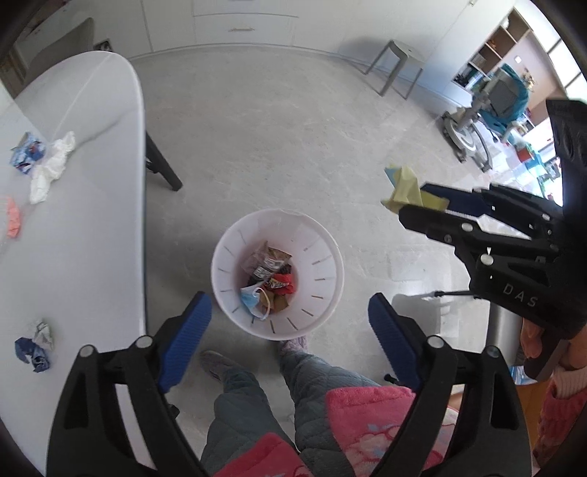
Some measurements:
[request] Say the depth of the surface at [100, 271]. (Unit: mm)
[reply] About 162mm.
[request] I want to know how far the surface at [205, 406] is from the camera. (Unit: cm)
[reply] 73.7cm from the camera.
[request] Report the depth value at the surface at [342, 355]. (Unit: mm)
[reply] About 894mm.
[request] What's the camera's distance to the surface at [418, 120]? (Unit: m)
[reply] Roughly 1.406m.
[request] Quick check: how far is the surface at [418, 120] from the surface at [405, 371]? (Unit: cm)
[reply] Straight line: 193.7cm.
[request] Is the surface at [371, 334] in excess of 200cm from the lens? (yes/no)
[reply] No.
